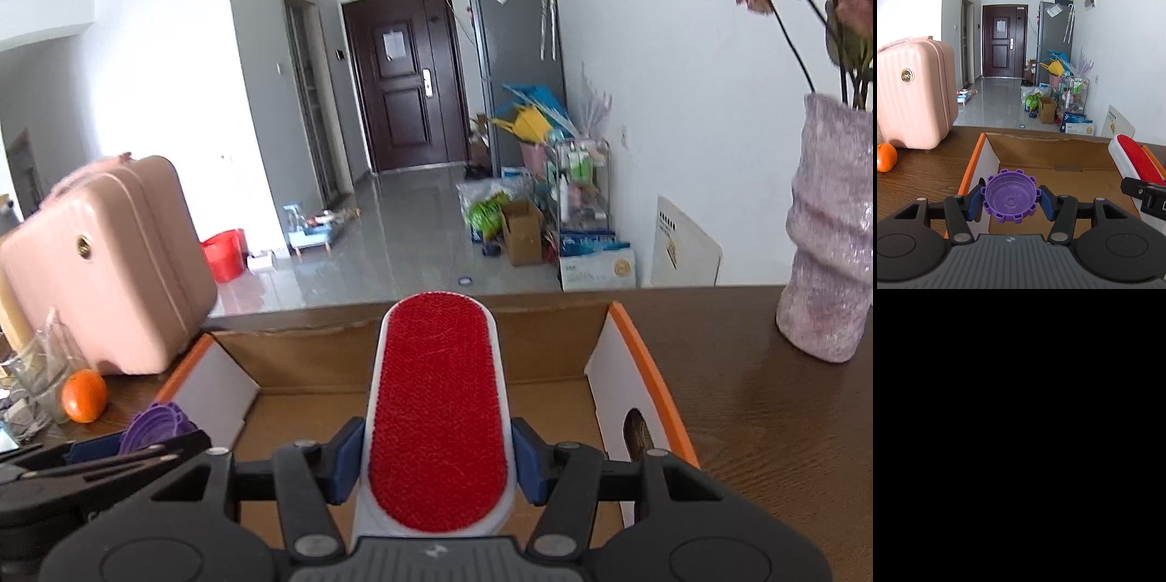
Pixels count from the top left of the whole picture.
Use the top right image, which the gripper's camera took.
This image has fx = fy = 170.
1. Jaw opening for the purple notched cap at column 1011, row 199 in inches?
From the image, the width of the purple notched cap at column 1011, row 199 is estimated at 1.8 inches.
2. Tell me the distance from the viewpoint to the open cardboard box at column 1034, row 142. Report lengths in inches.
The open cardboard box at column 1034, row 142 is at a depth of 11.1 inches.
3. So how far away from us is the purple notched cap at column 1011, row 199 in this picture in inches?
The purple notched cap at column 1011, row 199 has a depth from the camera of 5.5 inches.
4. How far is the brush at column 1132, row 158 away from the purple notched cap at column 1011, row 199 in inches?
distance from the brush at column 1132, row 158 to the purple notched cap at column 1011, row 199 is roughly 5.7 inches
